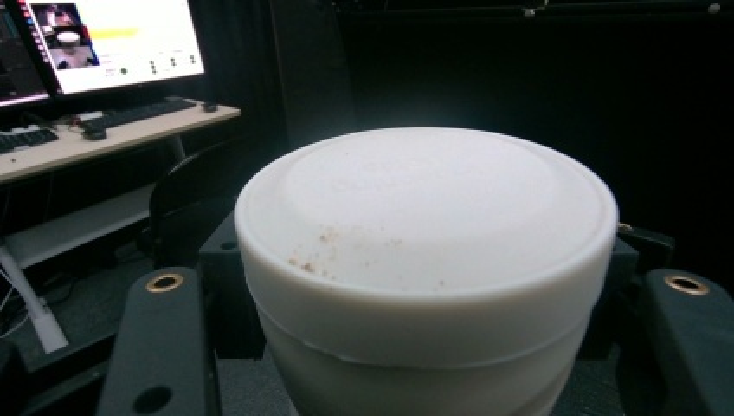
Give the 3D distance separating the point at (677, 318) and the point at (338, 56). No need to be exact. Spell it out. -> one hundred nineteen centimetres
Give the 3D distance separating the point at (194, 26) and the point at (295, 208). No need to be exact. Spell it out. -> one hundred ninety-seven centimetres
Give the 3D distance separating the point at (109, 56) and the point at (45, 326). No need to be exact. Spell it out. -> one hundred seven centimetres
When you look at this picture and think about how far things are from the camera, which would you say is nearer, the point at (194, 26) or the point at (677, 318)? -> the point at (677, 318)
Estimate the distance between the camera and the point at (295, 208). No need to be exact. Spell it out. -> seven centimetres
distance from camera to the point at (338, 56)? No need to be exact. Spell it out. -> one hundred fourteen centimetres
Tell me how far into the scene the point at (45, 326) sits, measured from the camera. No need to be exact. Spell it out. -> one hundred thirty-six centimetres
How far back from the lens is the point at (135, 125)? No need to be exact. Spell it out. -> one hundred forty-two centimetres
